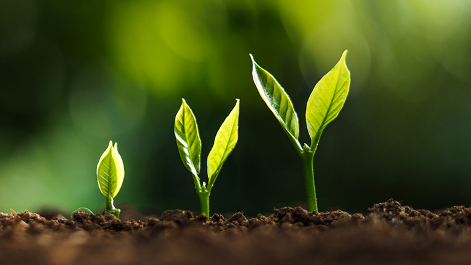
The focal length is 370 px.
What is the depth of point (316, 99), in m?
0.182
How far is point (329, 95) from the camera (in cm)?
18.0
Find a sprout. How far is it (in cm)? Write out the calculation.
Location: (315, 112)
Opposite edges: (308, 210), (343, 52)
Span in pixels = sqrt((343 - 308)^2 + (210 - 52)^2) = 162 px
Real span ≈ 8.0 cm
Depth = focal length * real span / span in pixels = 370 * 8.0 / 162 = 18.3 cm
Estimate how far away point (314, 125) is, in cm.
18.4
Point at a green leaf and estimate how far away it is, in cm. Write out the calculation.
Location: (327, 99)
Opposite edges: (310, 147), (346, 50)
Span in pixels = sqrt((346 - 310)^2 + (147 - 50)^2) = 103 px
Real span ≈ 5.0 cm
Depth = focal length * real span / span in pixels = 370 * 5.0 / 103 = 18.0 cm
